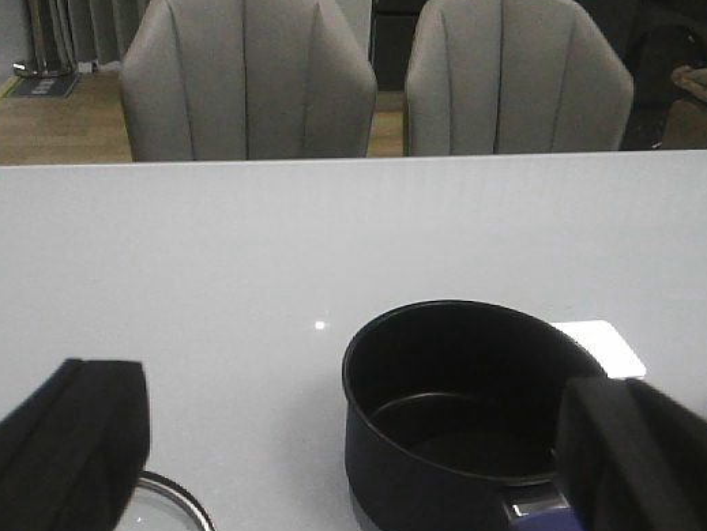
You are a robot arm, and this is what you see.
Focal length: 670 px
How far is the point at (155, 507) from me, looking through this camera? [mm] 427 mm
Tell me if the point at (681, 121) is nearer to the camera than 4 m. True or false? True
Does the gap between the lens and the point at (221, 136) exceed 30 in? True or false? True
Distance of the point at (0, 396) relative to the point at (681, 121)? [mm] 1784 mm
